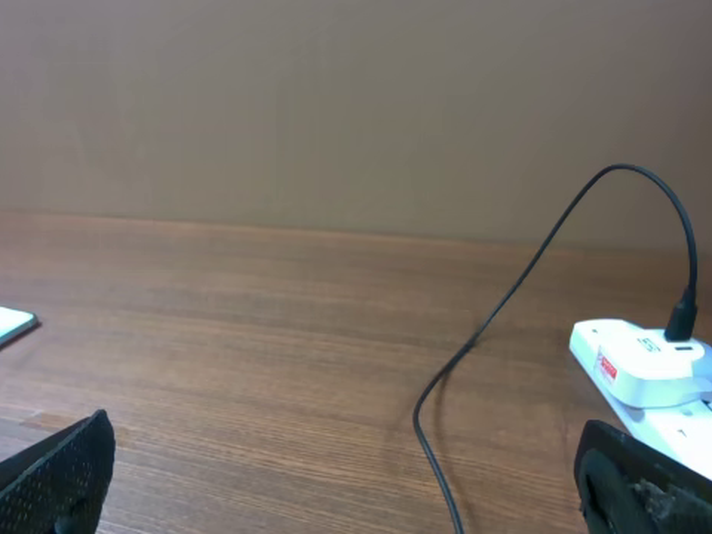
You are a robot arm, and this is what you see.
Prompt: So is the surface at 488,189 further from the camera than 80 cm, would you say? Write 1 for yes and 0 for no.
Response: 0

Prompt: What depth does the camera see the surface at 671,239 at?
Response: 56.4 cm

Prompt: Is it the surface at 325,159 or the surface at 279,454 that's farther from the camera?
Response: the surface at 325,159

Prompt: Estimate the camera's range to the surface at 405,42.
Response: 52.6 cm

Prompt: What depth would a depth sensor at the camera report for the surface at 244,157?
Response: 62.9 cm

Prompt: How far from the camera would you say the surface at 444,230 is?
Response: 61.6 cm

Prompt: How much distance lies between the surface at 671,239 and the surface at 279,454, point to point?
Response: 51.1 cm

